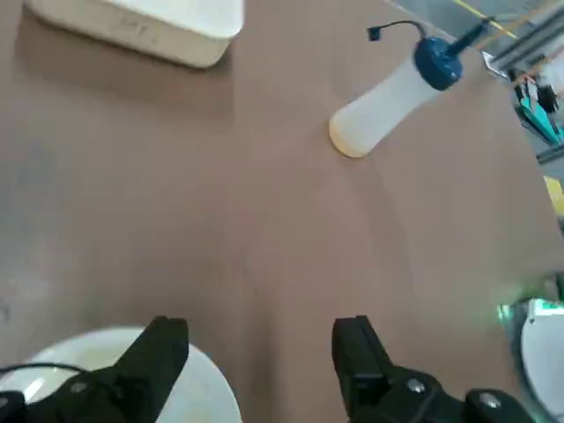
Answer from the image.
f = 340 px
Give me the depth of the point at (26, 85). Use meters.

around 0.289 m

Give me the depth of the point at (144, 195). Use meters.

around 0.307 m

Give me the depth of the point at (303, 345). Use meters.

around 0.334 m

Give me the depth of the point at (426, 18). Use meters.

around 2.540 m

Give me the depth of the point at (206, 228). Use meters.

around 0.325 m

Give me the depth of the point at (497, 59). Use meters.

around 0.797 m

